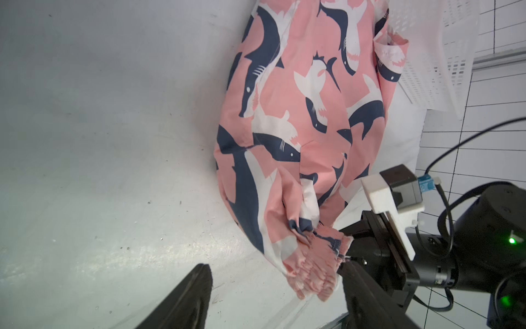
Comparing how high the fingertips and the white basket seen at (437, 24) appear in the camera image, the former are lower.
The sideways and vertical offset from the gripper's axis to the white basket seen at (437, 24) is 26 cm right and 14 cm up.
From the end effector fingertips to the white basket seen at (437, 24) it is 40 cm.
